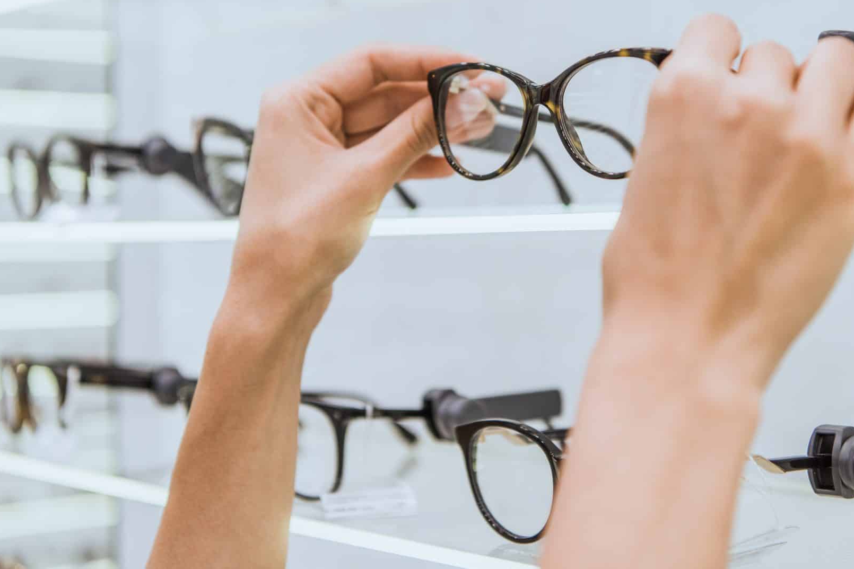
Tip to tip, the price tag at [371, 503] measures about 4.2 cm.
The image puts the price tag at [371, 503] at a depth of 70.8 cm.
